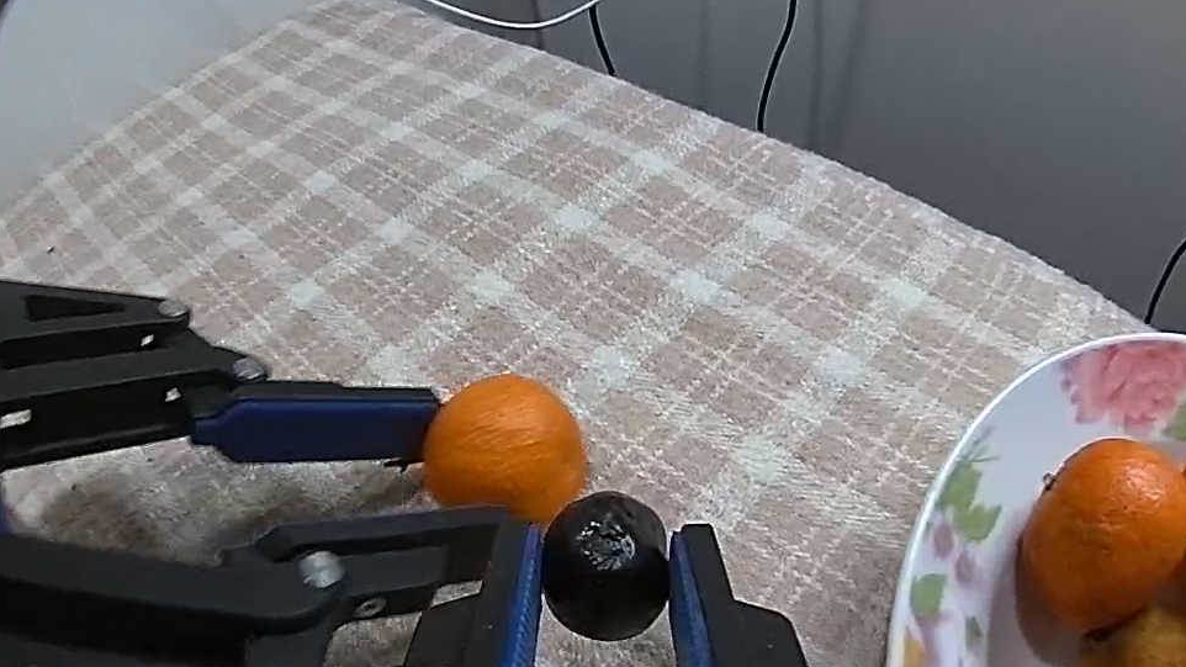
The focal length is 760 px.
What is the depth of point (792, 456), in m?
0.179
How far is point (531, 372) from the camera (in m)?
0.199
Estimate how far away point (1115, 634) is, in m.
0.117
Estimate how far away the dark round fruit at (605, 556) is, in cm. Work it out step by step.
Physical size ≈ 2.4 cm
Opposite edges: (605, 492), (605, 641)
Size in the image = 641 - 492 = 149 px
Distance from the camera = focal length × physical size / size in the image = 760 × 2.4 / 149 = 12.2 cm
